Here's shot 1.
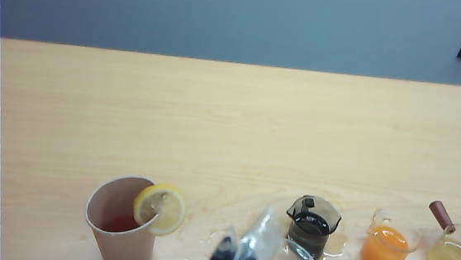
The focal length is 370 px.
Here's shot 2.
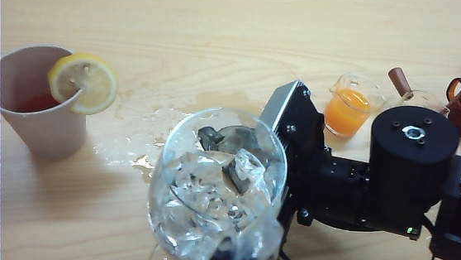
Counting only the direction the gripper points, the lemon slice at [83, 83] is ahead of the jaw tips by 21.5cm.
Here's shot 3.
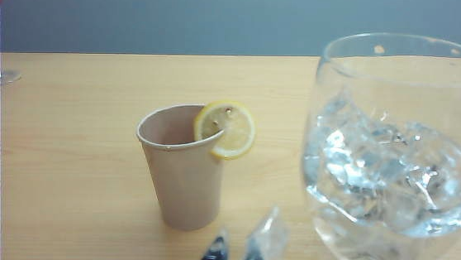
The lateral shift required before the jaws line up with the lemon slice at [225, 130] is 3.0cm to the left.
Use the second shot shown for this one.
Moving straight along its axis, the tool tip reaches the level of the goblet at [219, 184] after 8.7cm.
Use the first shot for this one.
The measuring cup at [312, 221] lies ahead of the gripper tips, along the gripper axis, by 27.0cm.
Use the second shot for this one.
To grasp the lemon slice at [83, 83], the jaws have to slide left.
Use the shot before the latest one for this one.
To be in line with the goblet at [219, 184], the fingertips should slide 1.9cm to the left.
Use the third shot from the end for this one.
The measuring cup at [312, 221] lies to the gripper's right.
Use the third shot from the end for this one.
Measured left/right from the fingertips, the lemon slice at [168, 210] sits 9.9cm to the left.
